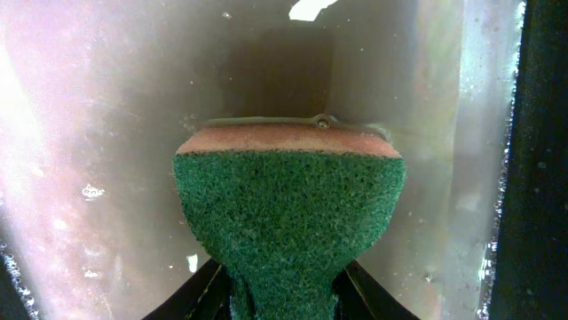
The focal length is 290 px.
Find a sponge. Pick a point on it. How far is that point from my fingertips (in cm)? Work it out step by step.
Where the fingertips would meet: at (280, 264), depth ≈ 9.5 cm
Sponge: at (288, 187), depth ≈ 6.8 cm
Ahead = object depth − fingertip depth = 6.8 − 9.5 = -2.7 cm
Right of the fingertips ≈ 0.2 cm
Down from the fingertips ≈ -2.8 cm
Total distance = √(ahead² + right² + down²) = √((-2.7)² + 0.2² + (-2.8)²) = 3.9 cm
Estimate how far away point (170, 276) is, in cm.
10.6
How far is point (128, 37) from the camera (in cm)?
8.1
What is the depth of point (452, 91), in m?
0.087
